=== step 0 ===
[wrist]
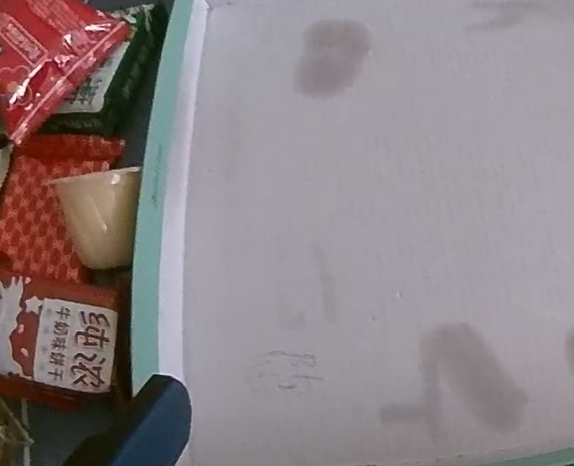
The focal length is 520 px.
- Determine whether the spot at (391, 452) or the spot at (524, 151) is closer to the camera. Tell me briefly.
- It looks like the spot at (391, 452) is nearer.
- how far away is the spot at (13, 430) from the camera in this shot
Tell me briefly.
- Somewhere near 19.4 centimeters.
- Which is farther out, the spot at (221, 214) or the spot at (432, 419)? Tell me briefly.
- the spot at (221, 214)
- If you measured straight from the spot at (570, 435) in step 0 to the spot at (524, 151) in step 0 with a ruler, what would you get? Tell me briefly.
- My estimate is 11.3 centimeters.
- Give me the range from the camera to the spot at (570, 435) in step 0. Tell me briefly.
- Roughly 14.7 centimeters from the viewpoint.
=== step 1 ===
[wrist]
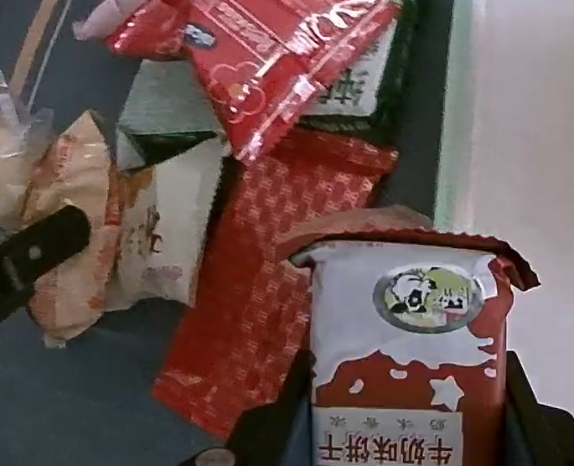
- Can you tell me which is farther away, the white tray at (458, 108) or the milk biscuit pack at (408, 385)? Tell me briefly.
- The more distant is the white tray.
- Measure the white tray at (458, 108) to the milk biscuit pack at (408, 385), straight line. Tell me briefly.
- Looks like 11.0 centimeters.
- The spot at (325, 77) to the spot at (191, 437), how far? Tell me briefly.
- My estimate is 15.1 centimeters.
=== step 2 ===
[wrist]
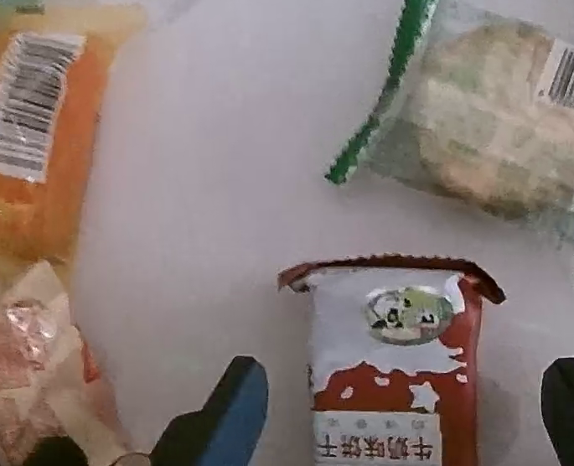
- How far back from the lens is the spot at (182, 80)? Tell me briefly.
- Maybe 17.0 centimeters.
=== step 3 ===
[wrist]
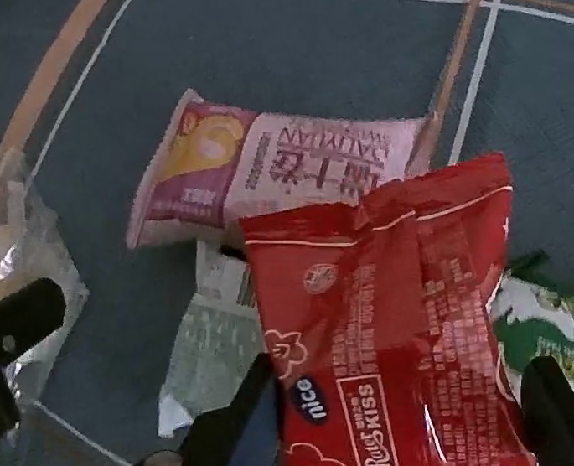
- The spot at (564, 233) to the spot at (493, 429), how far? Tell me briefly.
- It's about 9.2 centimeters.
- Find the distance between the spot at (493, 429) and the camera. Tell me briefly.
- The camera is 9.5 centimeters from the spot at (493, 429).
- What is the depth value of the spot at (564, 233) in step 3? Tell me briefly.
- 15.8 centimeters, roughly.
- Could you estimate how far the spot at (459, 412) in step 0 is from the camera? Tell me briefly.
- Estimated at 16.0 centimeters.
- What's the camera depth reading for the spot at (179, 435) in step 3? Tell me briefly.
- About 17.9 centimeters.
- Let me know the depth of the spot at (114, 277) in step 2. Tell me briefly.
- It's roughly 17.0 centimeters from the lens.
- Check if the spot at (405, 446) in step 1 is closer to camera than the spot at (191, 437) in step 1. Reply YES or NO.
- YES
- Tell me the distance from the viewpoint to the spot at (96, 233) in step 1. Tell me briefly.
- 20.2 centimeters.
